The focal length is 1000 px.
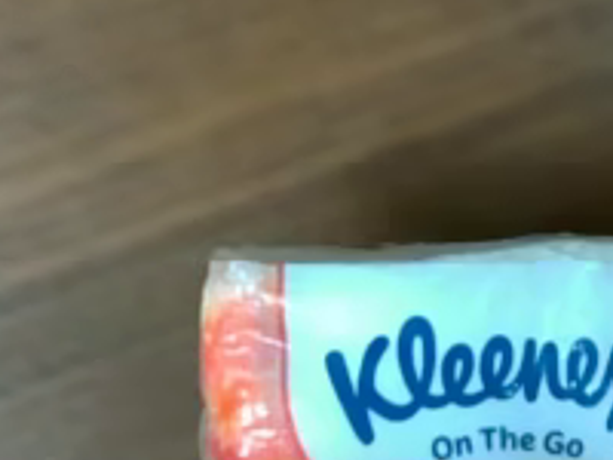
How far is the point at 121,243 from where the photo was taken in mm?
150

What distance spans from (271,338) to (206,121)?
76mm

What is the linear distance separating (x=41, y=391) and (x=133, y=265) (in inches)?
0.86

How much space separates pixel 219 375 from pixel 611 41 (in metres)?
0.102

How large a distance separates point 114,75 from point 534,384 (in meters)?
0.091

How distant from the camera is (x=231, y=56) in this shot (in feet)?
0.487

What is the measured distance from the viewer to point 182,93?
5.83 inches

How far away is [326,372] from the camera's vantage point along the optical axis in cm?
7.6

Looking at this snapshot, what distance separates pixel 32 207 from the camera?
0.486 feet

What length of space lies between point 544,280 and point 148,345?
0.287 feet

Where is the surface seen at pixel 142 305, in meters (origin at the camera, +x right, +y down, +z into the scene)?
(-0.023, 0.011, 0.151)

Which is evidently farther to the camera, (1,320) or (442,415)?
(1,320)

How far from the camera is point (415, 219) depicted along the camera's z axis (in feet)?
0.505

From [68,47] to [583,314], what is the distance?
0.095m

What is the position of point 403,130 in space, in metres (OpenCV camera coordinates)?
(0.015, -0.015, 0.152)

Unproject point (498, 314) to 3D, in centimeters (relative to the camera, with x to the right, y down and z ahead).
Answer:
(1.5, 0.6, 7.5)

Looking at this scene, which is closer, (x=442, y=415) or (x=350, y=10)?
(x=442, y=415)

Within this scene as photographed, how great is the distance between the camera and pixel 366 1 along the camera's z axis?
14.9 cm

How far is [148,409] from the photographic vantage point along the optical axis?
0.502ft

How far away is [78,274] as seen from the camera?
0.150 metres
